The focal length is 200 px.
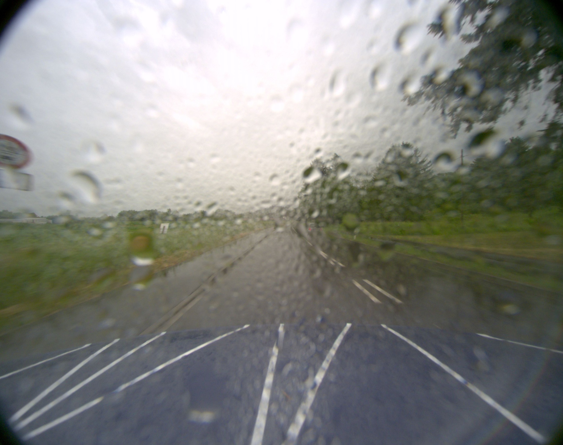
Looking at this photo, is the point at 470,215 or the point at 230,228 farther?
the point at 470,215

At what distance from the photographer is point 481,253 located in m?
8.99

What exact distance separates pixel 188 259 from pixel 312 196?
47.8 metres

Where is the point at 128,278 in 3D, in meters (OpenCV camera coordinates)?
(-4.12, 1.44, 5.30)

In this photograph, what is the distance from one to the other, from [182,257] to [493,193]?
7530 centimetres

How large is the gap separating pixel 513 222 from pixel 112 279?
45498 millimetres

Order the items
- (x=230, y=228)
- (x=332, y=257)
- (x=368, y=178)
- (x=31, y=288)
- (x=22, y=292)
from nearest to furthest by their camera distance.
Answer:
(x=22, y=292) → (x=31, y=288) → (x=332, y=257) → (x=230, y=228) → (x=368, y=178)

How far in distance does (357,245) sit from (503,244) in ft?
33.7

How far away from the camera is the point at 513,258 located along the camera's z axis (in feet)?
25.2

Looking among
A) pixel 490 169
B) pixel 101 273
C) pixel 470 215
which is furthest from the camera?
pixel 490 169

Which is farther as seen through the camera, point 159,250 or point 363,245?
point 363,245

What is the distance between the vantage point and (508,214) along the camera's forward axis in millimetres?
44516

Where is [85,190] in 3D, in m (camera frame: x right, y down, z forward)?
(-4.15, -0.73, 4.17)

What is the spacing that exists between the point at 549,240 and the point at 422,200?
36.2 meters

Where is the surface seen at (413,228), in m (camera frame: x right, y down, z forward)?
(16.10, 0.51, 24.37)

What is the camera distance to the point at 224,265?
7.10 meters

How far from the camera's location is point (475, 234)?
914 inches

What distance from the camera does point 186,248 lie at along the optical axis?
9772 mm

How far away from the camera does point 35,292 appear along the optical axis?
12.2 feet

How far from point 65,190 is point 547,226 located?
155 feet

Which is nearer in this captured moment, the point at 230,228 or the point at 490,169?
the point at 230,228

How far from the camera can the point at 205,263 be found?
7.71 meters

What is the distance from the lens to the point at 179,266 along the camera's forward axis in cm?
732
